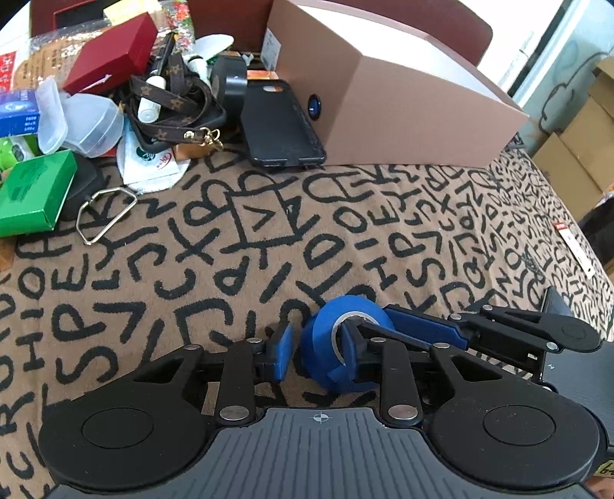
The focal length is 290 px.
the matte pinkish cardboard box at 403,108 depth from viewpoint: 220 mm
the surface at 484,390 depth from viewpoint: 61 mm
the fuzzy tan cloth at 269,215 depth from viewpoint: 205 mm
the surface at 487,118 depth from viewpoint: 261 mm
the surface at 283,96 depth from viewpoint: 272 mm
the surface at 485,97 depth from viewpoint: 226 mm
